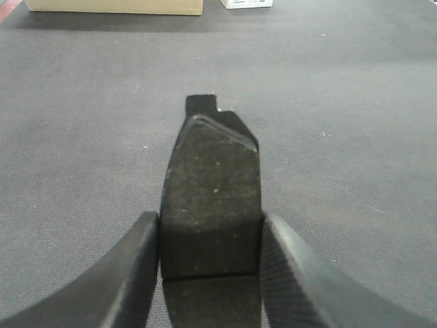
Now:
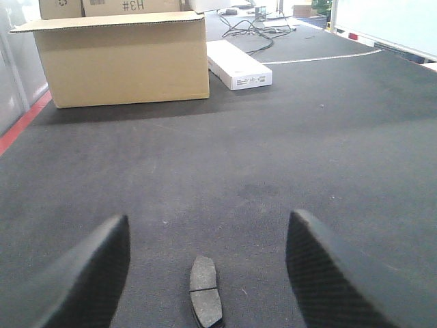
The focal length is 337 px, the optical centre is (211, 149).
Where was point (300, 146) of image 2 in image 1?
[296, 78]
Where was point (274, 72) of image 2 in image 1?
out of view
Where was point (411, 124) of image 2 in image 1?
[413, 64]
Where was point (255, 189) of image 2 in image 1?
[243, 120]
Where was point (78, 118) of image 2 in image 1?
[54, 24]
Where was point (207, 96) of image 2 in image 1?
[200, 12]
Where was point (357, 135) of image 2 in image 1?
[356, 71]
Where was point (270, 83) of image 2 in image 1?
[270, 4]
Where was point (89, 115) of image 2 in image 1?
[65, 21]
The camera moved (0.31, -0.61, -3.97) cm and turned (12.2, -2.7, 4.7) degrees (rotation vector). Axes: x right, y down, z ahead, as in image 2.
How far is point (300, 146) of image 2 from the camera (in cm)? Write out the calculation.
Match in image 1: (296, 78)
Lens distortion: small
Corrected for the turn = (296, 78) rotated by (-12.2, 2.7, -4.7) degrees = (308, 143)
Shift in x = 308 − 300 = 8 px, too small to triangulate
Estimated depth ≈ 71.9 cm
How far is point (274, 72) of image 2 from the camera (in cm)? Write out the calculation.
Match in image 1: out of view, so can't triangulate
Estimated depth ≈ 122.4 cm
